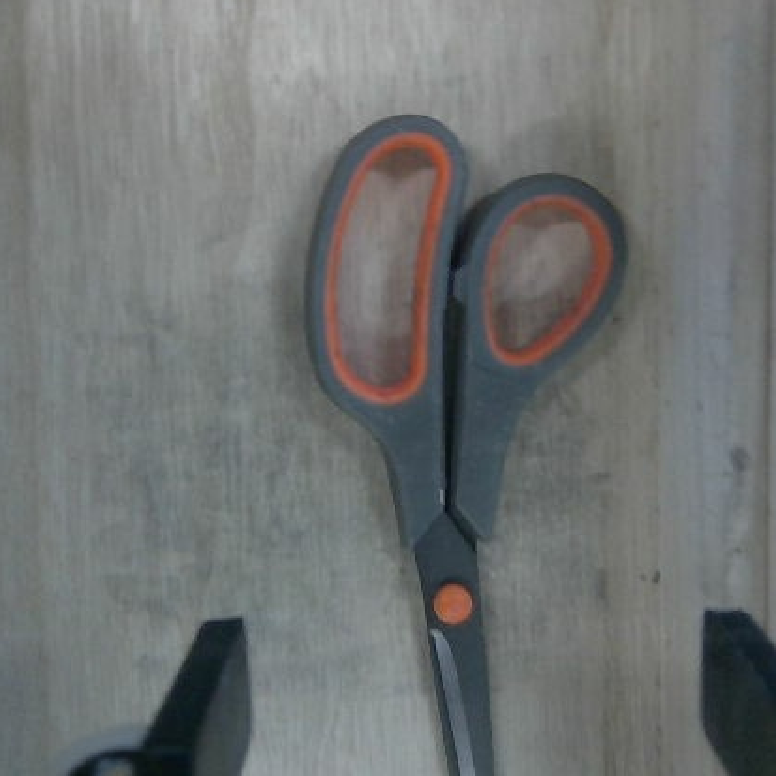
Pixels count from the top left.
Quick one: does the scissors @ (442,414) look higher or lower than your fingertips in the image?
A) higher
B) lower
A) higher
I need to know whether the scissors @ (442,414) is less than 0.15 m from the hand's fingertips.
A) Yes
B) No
A) Yes
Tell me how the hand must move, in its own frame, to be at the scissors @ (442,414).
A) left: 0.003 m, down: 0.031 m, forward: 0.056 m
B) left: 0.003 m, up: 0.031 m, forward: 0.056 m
B) left: 0.003 m, up: 0.031 m, forward: 0.056 m
